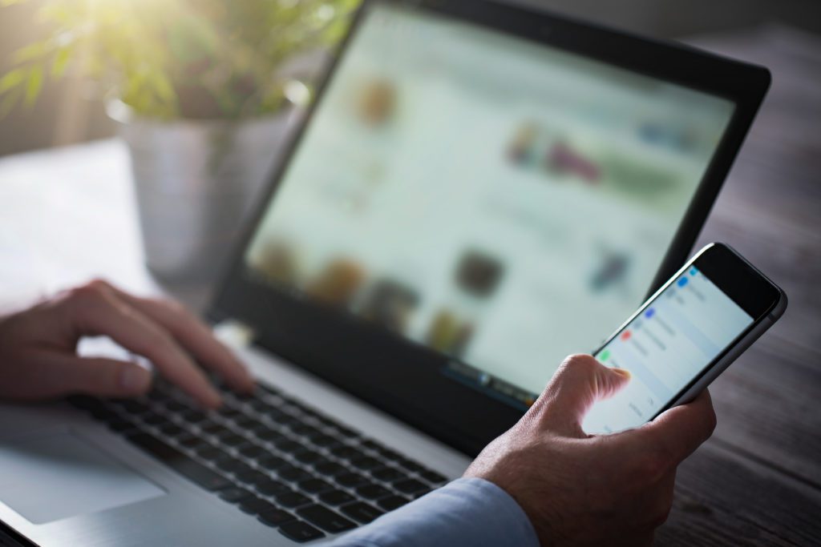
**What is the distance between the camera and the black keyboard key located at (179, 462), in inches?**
Around 32.4 in.

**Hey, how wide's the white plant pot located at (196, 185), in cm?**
Around 12.1 cm.

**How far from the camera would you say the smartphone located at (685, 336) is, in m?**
Around 0.746 m.

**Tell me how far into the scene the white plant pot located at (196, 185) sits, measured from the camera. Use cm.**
Around 102.2 cm.

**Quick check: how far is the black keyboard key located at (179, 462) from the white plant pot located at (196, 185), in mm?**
Around 263 mm.

